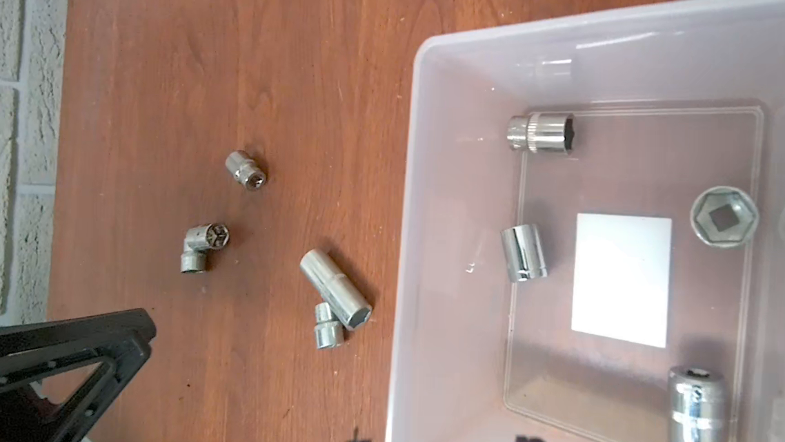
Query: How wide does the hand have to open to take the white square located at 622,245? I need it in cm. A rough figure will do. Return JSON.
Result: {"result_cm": 3}
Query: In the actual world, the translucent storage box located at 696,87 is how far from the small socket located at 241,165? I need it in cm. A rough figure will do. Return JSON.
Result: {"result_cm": 27}
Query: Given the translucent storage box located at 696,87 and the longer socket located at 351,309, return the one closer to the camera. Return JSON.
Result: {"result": "translucent storage box"}
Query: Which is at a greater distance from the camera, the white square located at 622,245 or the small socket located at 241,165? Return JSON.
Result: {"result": "small socket"}
